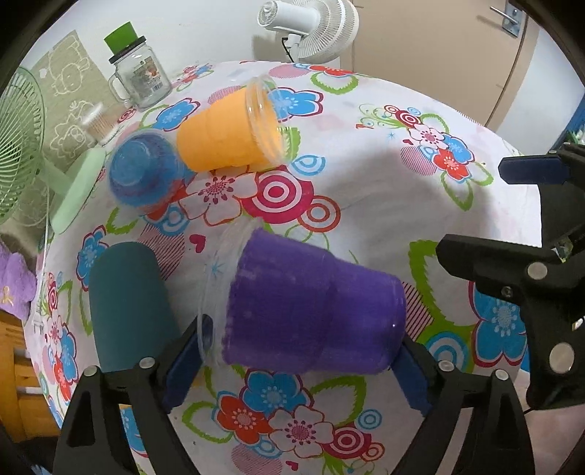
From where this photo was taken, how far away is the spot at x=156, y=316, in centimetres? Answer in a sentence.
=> The spot at x=156, y=316 has a depth from the camera of 11.5 cm.
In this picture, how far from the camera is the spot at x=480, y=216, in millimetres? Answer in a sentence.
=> The depth of the spot at x=480, y=216 is 141 mm.
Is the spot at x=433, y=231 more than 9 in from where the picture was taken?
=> No.
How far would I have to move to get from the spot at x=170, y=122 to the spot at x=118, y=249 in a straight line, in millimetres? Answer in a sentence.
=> The direct distance between the spot at x=170, y=122 and the spot at x=118, y=249 works out to 220 mm.
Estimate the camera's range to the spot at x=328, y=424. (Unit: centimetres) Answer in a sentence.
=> The distance between the lens and the spot at x=328, y=424 is 11.1 cm.
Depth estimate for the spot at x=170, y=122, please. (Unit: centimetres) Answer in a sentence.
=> Measured from the camera, the spot at x=170, y=122 is 23.9 cm away.
